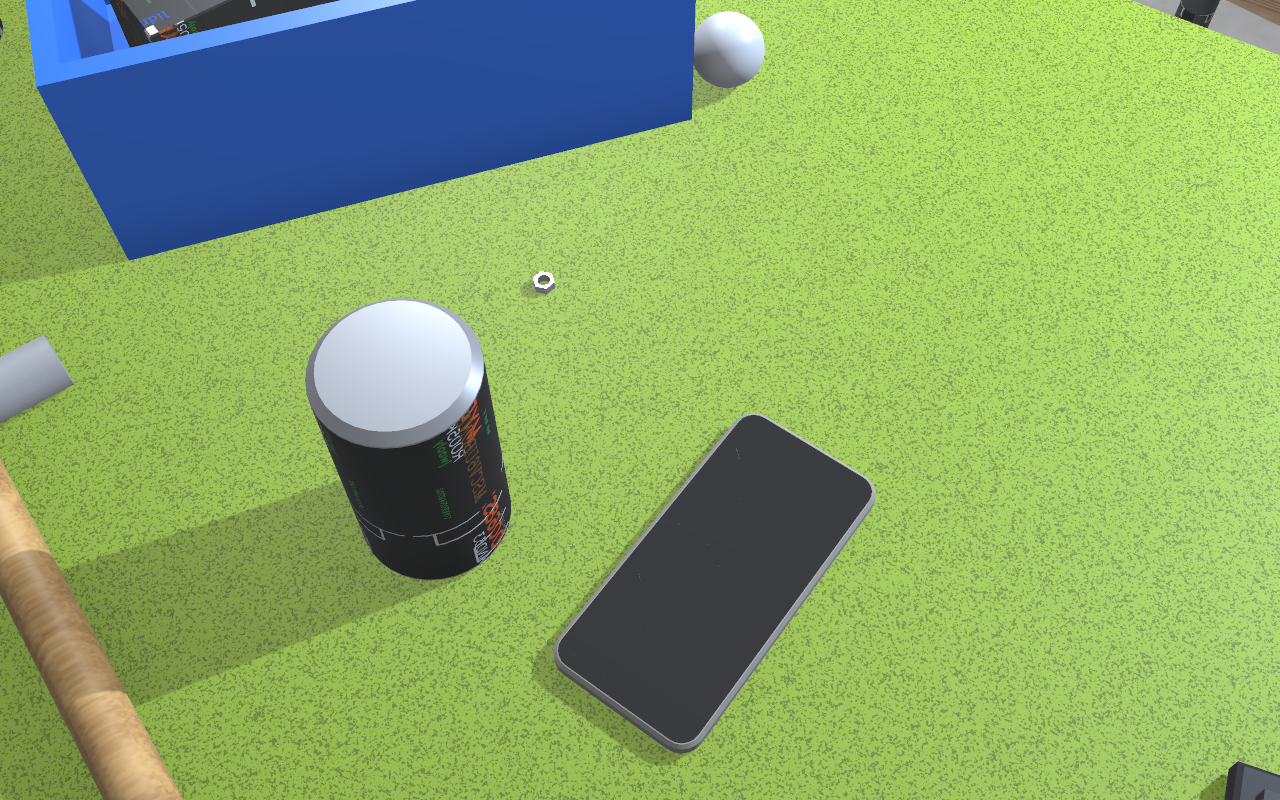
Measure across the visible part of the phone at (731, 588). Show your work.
Actual span ≈ 7.3 cm
Edge pixels: (648, 527), (785, 627)
Span in the image = sqrt((785 - 648)^2 + (627 - 527)^2) = 170 px
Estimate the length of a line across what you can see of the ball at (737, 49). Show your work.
Actual span ≈ 3.7 cm
Edge pixels: (694, 49), (764, 49)
Span in the image = 764 - 694 = 70 px
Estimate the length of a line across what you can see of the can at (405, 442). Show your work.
Actual span ≈ 6.3 cm
Edge pixels: (337, 470), (492, 408)
Span in the image = sqrt((492 - 337)^2 + (470 - 408)^2) = 167 px
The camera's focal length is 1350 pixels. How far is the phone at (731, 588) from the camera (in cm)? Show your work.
Distance = focal length * actual span / span in the image = 1350 * 7.3 / 170 = 58.0 cm
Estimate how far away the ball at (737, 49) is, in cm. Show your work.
Distance = focal length * actual span / span in the image = 1350 * 3.7 / 70 = 71.4 cm
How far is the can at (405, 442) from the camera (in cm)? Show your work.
Distance = focal length * actual span / span in the image = 1350 * 6.3 / 167 = 50.9 cm
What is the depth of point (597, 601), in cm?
56.7
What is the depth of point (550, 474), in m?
0.609
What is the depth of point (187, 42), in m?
0.588
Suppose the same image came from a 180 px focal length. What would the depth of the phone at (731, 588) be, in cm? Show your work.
Distance = focal length * actual span / span in the image = 180 * 7.3 / 170 = 7.7 cm
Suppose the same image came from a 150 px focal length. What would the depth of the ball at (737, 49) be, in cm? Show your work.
Distance = focal length * actual span / span in the image = 150 * 3.7 / 70 = 7.9 cm
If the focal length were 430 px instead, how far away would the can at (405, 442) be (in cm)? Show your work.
Distance = focal length * actual span / span in the image = 430 * 6.3 / 167 = 16.2 cm
